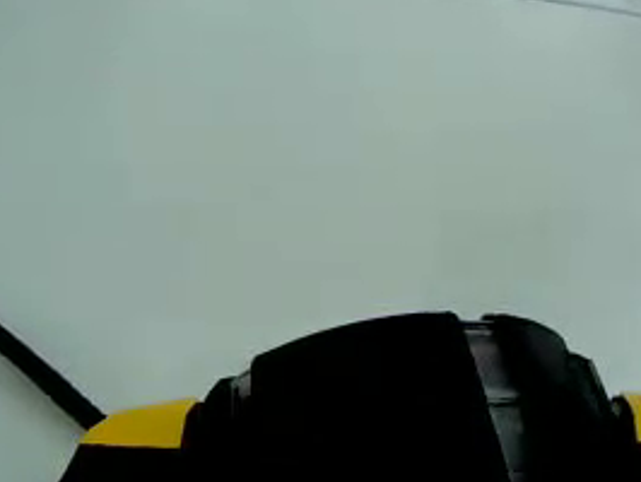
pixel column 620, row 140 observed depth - 271 mm
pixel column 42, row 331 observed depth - 172 mm
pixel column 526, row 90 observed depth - 300 mm
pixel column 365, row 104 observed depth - 276 mm
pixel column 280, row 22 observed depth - 339 mm
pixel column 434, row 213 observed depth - 223 mm
